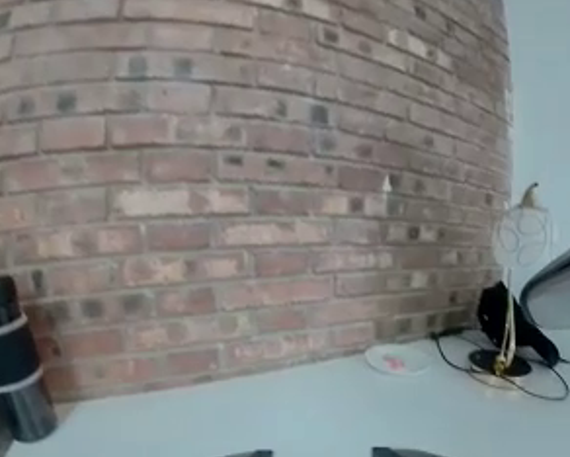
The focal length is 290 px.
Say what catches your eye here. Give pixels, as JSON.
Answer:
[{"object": "black bottle", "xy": [10, 360]}]

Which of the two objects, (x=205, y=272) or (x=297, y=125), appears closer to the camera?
(x=205, y=272)

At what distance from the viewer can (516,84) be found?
0.816 meters

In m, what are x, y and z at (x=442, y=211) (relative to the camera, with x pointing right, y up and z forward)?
(0.403, 0.059, 0.718)

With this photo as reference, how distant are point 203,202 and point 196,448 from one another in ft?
1.299

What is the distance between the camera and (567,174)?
663mm

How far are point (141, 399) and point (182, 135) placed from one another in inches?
18.50

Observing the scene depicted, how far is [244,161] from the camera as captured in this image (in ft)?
1.800

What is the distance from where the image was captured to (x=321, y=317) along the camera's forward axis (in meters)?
0.603

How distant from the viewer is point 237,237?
0.544m

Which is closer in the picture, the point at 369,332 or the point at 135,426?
the point at 135,426

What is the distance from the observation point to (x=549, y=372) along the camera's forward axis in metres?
0.463

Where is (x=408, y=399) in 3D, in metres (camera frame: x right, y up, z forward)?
(0.220, -0.297, 0.433)

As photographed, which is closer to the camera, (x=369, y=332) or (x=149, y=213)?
(x=149, y=213)

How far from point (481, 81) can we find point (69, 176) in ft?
3.373

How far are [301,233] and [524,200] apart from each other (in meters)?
0.423

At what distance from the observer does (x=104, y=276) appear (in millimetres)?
467

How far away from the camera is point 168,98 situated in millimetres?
503
